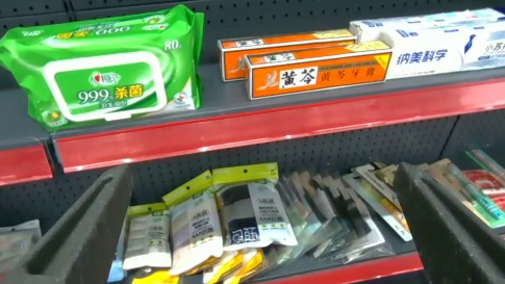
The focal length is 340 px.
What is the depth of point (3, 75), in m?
0.510
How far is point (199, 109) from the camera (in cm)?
38.8
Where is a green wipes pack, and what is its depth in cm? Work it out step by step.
Pixel: (105, 69)
Endpoints: (92, 20), (106, 119)
Size in the image = √((106 - 92)² + (119 - 20)²) = 100 px
Actual size ≈ 10.1 cm
Distance from the camera = focal length × actual size / size in the image = 340 × 10.1 / 100 = 34.3 cm
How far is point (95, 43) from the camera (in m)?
0.316
